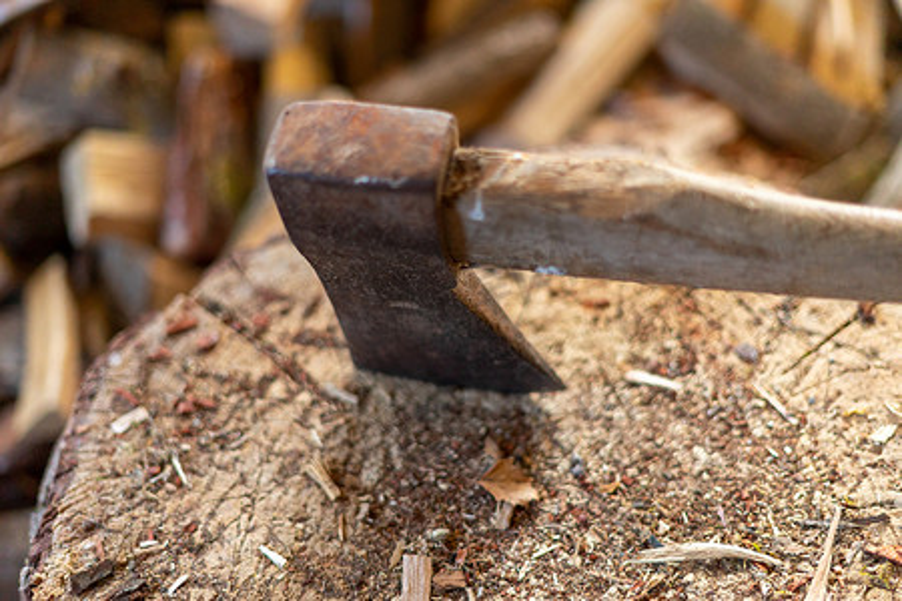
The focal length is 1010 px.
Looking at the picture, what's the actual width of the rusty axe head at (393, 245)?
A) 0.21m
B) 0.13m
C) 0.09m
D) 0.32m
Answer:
C)
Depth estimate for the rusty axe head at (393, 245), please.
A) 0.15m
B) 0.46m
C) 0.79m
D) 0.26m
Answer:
B)
